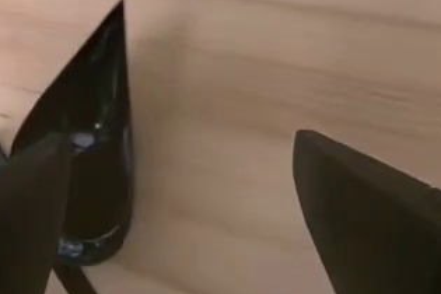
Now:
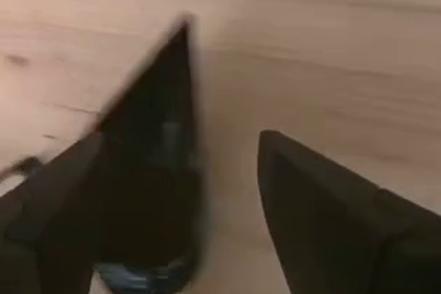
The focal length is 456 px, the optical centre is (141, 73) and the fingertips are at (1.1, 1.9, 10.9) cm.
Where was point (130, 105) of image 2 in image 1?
[66, 83]
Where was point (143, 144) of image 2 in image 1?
[80, 116]
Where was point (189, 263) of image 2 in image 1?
[120, 232]
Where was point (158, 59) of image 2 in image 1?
[90, 40]
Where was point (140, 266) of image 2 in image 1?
[78, 237]
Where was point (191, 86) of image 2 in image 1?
[126, 70]
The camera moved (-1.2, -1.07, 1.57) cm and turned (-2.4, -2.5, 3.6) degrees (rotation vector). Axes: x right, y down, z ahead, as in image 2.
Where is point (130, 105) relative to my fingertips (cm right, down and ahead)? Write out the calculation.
Same point in image 1: (66, 83)
Lens distortion: small
With the camera's turn undone = (66, 83) rotated by (2.4, 2.5, -3.6) degrees = (86, 68)
Parallax in x = 86 − 130 = -44 px
Pixels from centre = 86 − 141 = -55 px
Depth = (focal length × move right − pixels from centre × move ahead) / parallax = (456 × (-1.2) − (-55) × 1.57) / (-44) = (-547.2 − (-86.35)) / (-44) = -460.85 / (-44) = 10.5 cm
Right of the camera = (x − centre x) × depth / focal length = (130 − 141) × 10.5 / 456 = -0.3 cm
Down from the camera = (y − centre y) × depth / focal length = (105 − 73) × 10.5 / 456 = 0.7 cm
From the fingertips = (right, down, depth) − fingertips = (-0.3, 0.7, 10.5) − (1.1, 1.9, 10.9) = (-1.4, -1.2, -0.4) cm
Would closing now pinch that exact spot? maybe
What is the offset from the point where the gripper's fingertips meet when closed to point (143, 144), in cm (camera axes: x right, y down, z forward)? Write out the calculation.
Same point in image 1: (80, 116)
Lens distortion: small
With the camera's turn undone = (80, 116) rotated by (2.4, 2.5, -3.6) degrees = (102, 100)
Parallax in y = 100 − 144 = -44 px
Pixels from centre = 100 − 73 = 27 px
Depth = (focal length × move down − pixels from centre × move ahead) / parallax = (456 × (-1.07) − 27 × 1.57) / (-44) = (-487.92 − 42.39) / (-44) = -530.31 / (-44) = 12.1 cm
Right of the camera = (x − centre x) × depth / focal length = (143 − 141) × 12.1 / 456 = 0.1 cm
Down from the camera = (y − centre y) × depth / focal length = (144 − 73) × 12.1 / 456 = 1.9 cm
From the fingertips = (right, down, depth) − fingertips = (0.1, 1.9, 12.1) − (1.1, 1.9, 10.9) = (-1.0, 0.0, 1.2) cm
Would closing now pinch that exact spot? maybe
